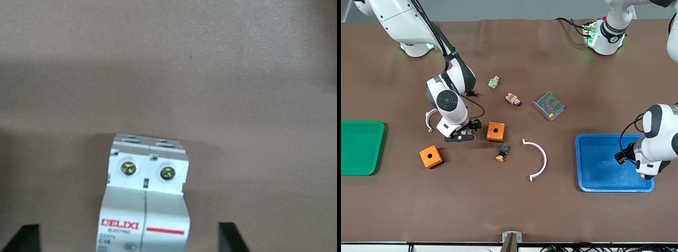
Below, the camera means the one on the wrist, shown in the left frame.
The arm brings its fingertips to the white-grey circuit breaker near (145,213) by translating the gripper 0.8 cm right, 2.3 cm up and 3.2 cm back.
